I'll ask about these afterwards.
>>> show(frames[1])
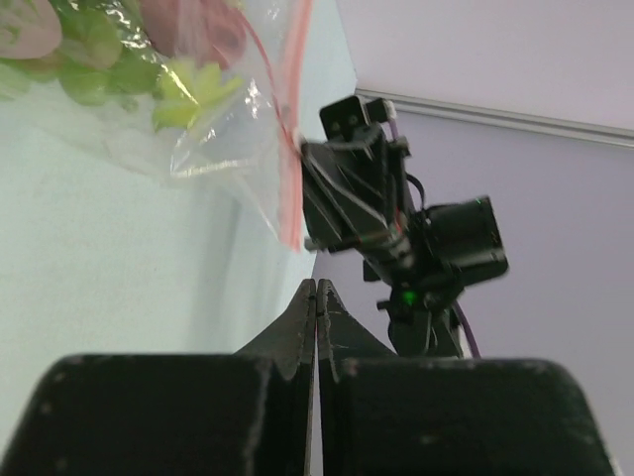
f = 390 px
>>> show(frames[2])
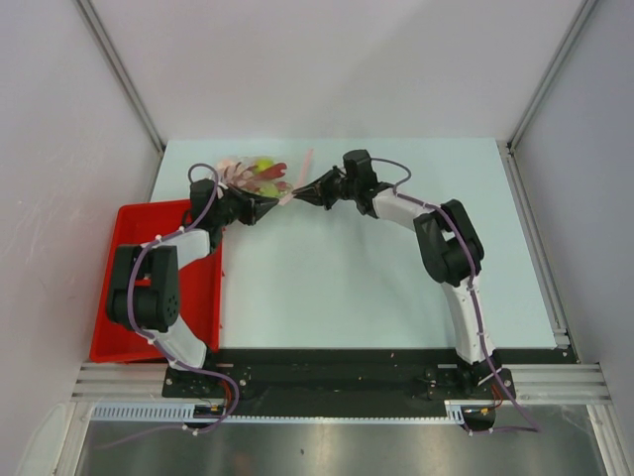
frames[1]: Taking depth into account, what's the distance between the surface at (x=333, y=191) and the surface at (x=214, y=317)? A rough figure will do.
23 centimeters.
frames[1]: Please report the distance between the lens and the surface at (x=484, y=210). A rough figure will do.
32 centimeters.
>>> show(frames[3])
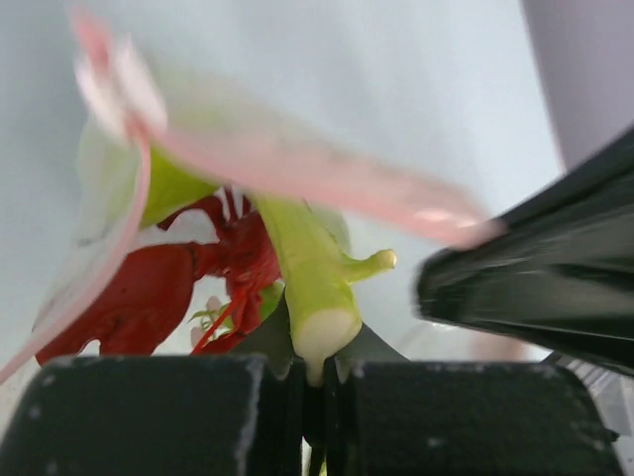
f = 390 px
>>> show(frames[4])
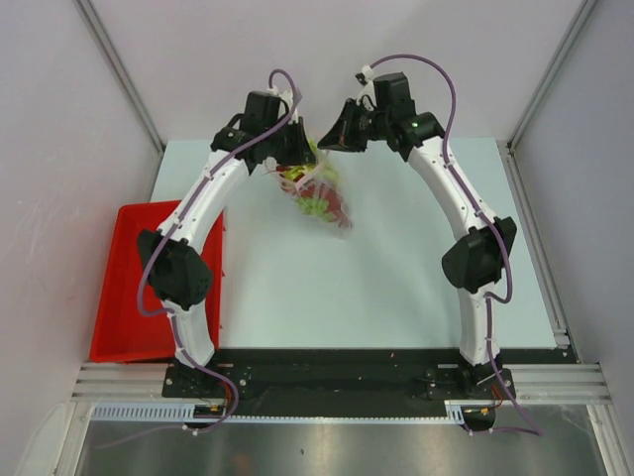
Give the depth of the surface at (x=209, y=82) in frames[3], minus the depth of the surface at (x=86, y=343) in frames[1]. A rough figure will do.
14 centimeters.
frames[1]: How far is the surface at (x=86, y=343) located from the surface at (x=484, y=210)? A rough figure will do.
30 centimeters.
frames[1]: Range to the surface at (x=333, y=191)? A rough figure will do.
24 centimeters.
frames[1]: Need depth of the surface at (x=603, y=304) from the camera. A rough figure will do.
78 centimeters.
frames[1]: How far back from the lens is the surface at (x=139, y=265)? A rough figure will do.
27 centimeters.
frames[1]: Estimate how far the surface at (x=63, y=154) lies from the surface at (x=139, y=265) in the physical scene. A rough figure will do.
10 centimeters.
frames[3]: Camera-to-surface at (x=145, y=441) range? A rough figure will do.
3 centimeters.
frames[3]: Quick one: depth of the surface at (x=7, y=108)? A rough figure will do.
30 centimeters.
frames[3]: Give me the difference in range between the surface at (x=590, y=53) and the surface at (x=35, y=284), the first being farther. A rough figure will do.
29 centimeters.
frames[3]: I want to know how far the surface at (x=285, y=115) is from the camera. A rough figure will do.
41 centimeters.
